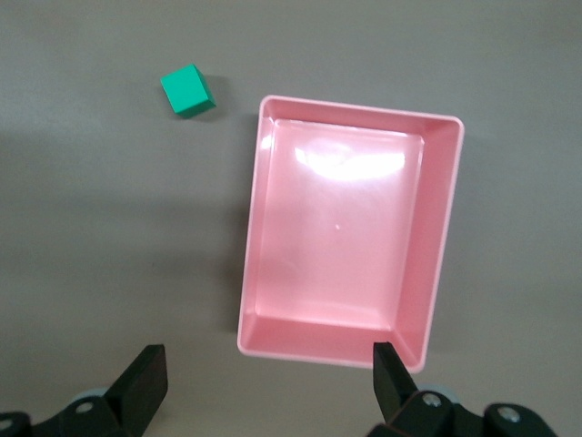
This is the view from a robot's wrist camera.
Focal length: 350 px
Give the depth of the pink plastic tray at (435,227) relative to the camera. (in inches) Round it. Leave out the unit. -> 18
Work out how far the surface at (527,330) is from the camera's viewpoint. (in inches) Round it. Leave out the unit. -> 21
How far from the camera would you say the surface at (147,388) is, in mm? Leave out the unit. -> 130
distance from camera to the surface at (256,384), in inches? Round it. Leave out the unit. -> 22
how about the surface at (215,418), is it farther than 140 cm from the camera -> no
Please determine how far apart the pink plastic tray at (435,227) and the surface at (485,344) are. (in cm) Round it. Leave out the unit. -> 24
